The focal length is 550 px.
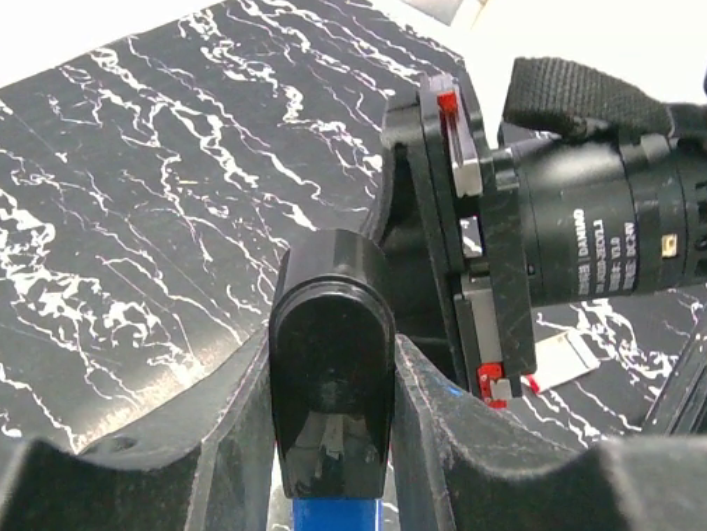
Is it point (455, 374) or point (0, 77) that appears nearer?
point (455, 374)

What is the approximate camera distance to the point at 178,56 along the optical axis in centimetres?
66.3

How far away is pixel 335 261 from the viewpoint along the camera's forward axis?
113mm

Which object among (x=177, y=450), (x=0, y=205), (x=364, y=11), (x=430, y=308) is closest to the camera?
(x=177, y=450)

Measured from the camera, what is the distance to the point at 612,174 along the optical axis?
16.0cm

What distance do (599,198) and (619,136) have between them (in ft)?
0.062

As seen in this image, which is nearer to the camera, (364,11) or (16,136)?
(16,136)

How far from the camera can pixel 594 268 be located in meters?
0.165

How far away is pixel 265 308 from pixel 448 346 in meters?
0.304

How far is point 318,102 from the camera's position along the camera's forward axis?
655 mm

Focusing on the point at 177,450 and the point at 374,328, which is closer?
the point at 177,450

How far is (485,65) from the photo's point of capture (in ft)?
2.518

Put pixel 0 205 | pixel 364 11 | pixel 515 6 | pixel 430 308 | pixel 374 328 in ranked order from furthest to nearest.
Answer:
pixel 364 11 → pixel 515 6 → pixel 0 205 → pixel 430 308 → pixel 374 328

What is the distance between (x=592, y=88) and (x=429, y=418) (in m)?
0.109

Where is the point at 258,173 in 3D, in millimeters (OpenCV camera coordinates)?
(-99, -96, 570)

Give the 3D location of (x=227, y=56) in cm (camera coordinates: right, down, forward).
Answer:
(-15.6, -25.8, 67.9)

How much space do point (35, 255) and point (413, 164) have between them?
426 millimetres

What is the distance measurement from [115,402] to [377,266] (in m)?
0.355

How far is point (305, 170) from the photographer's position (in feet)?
1.915

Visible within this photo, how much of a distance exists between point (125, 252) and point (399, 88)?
0.399 meters

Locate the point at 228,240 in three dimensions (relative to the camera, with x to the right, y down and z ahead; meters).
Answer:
(-0.117, -0.023, 0.512)

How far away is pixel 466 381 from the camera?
0.623ft

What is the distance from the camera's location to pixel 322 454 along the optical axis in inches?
4.73
